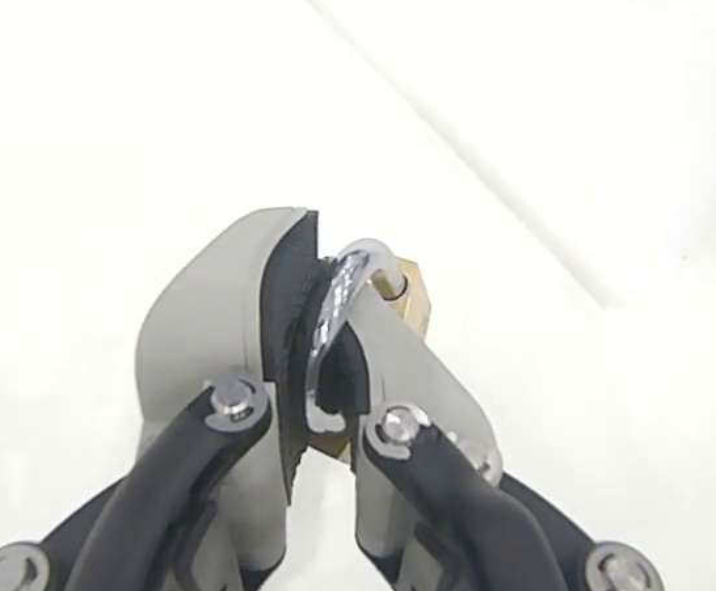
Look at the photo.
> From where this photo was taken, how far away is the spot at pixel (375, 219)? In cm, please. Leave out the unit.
19.4
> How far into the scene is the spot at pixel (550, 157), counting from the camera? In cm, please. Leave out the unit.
20.7
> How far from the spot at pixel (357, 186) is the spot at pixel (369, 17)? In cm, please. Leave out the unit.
5.9
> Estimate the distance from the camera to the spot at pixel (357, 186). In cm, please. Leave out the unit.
19.5
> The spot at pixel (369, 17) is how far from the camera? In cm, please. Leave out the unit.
20.4
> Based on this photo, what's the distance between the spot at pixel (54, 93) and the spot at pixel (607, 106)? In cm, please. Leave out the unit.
18.1
